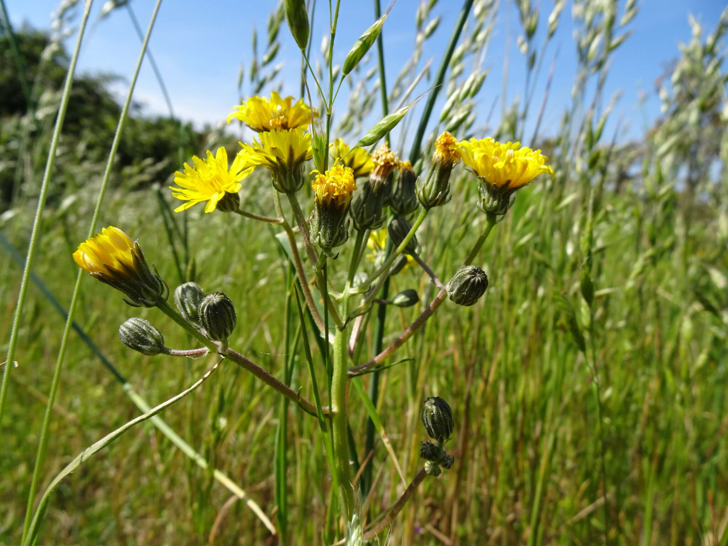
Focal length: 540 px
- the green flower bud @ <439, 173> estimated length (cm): 2
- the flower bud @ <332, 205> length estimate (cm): 2
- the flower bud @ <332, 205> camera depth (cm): 11
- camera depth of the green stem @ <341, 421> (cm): 12
